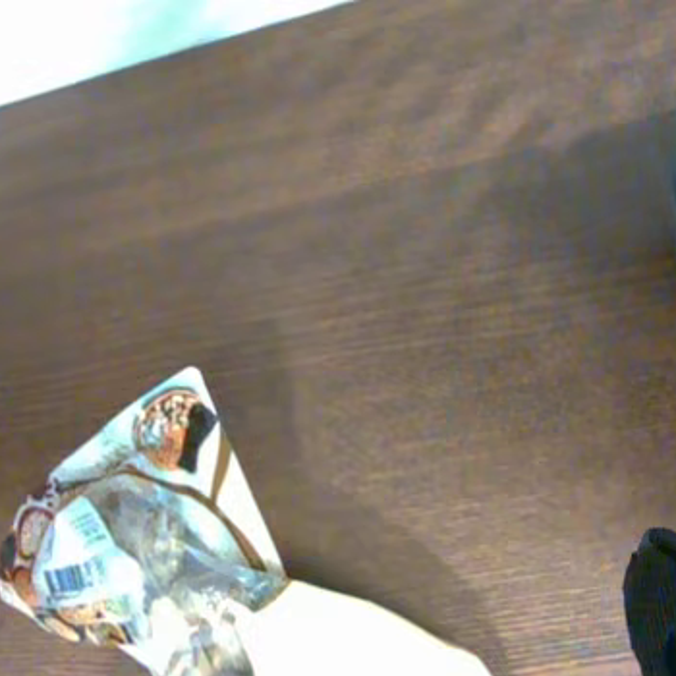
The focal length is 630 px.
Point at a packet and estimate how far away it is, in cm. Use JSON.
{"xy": [140, 559], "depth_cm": 25.0}
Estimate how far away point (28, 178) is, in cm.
41.5
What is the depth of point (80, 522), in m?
0.243
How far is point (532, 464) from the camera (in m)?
0.270
